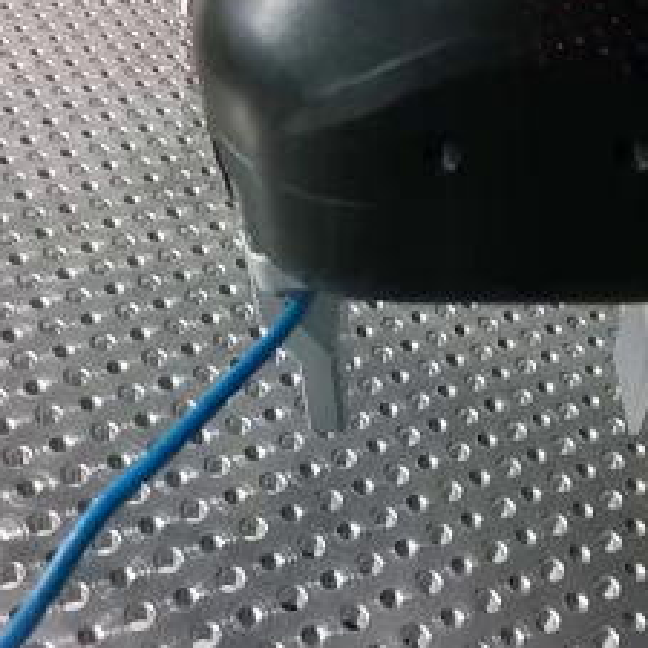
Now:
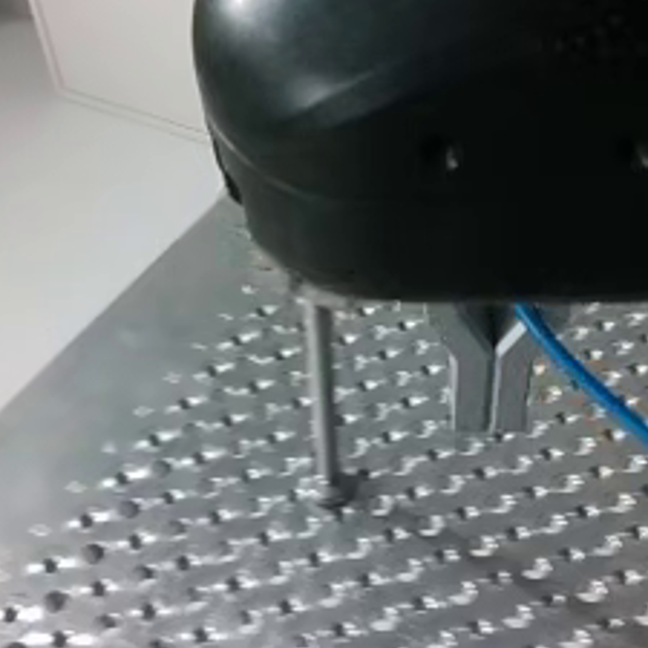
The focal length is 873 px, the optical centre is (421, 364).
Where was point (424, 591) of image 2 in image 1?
out of view
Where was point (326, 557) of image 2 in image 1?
out of view
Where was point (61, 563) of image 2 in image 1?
out of view
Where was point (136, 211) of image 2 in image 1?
out of view
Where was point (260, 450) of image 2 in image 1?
out of view
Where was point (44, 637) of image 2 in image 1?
out of view
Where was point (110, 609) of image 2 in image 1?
out of view
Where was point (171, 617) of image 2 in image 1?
out of view
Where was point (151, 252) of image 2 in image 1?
out of view
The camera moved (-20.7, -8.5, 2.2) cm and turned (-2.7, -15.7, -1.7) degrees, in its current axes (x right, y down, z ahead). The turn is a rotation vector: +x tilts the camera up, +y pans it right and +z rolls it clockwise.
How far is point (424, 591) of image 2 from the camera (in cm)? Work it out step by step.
In image 1: out of view, so can't triangulate
Estimated depth ~ 30.1 cm
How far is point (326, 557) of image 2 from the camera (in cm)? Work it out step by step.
In image 1: out of view, so can't triangulate
Estimated depth ~ 30.9 cm
